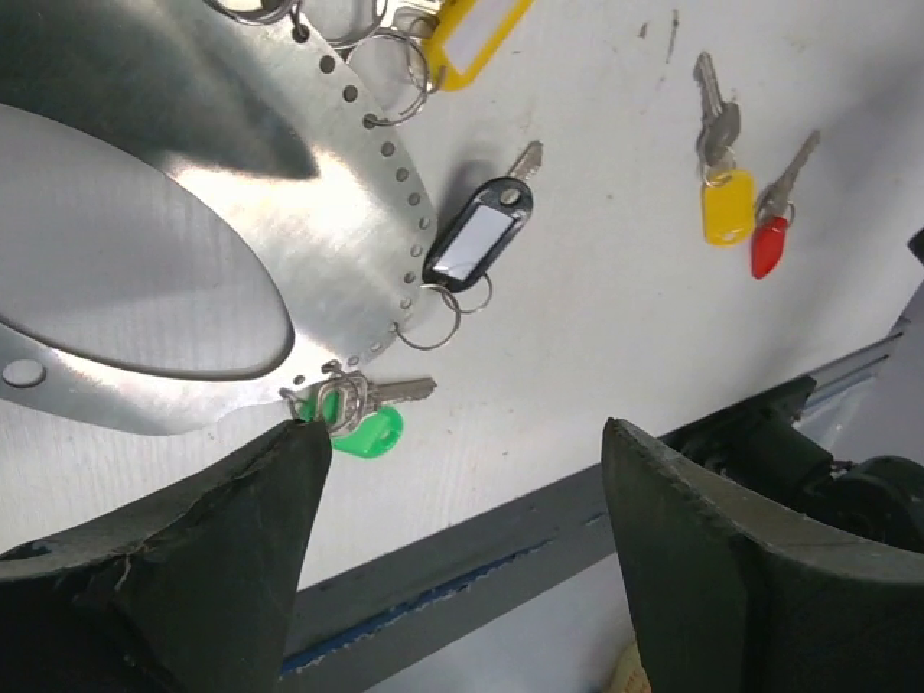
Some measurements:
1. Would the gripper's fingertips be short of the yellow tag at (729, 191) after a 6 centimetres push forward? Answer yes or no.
Yes.
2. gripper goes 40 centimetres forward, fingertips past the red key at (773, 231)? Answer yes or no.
Yes.
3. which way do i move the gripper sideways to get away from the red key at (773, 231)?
Left.
